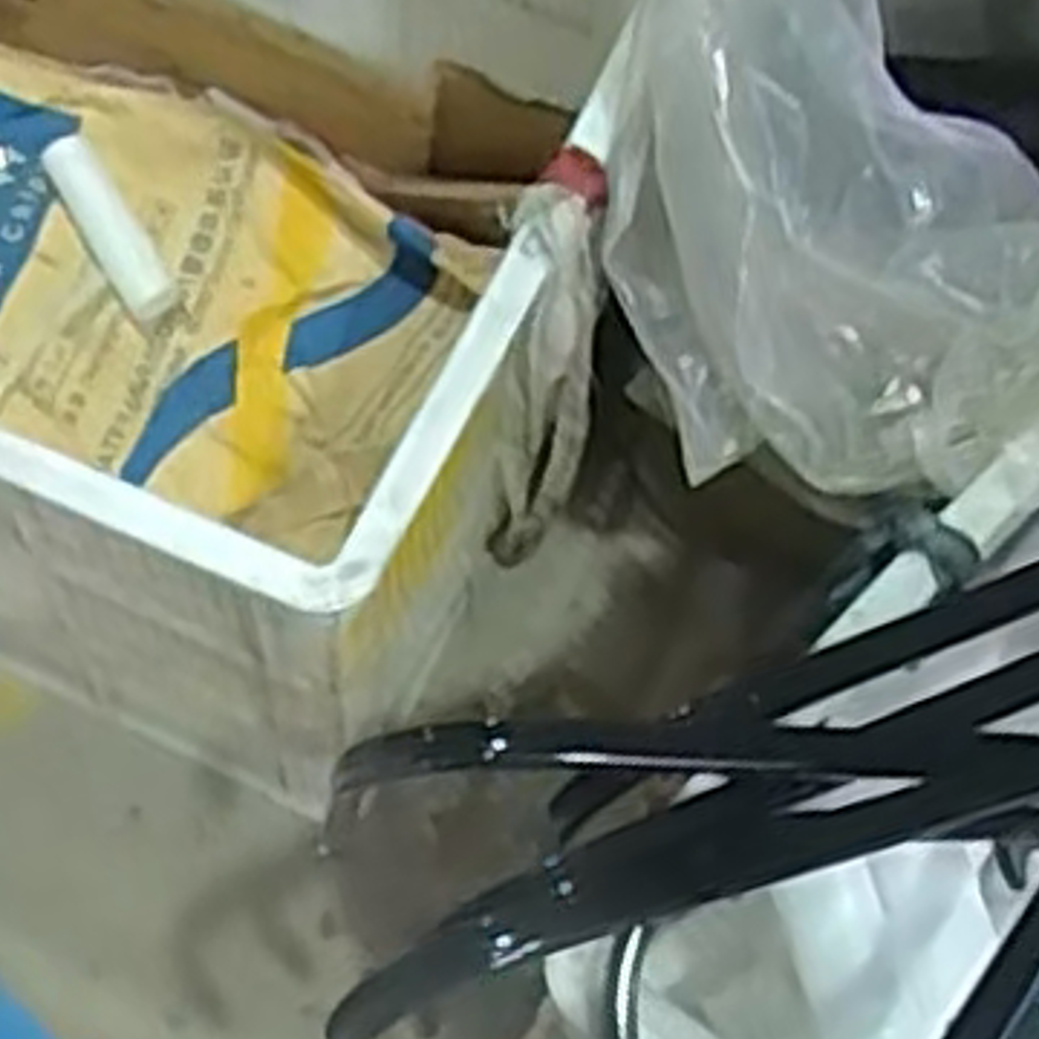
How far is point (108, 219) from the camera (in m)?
1.47
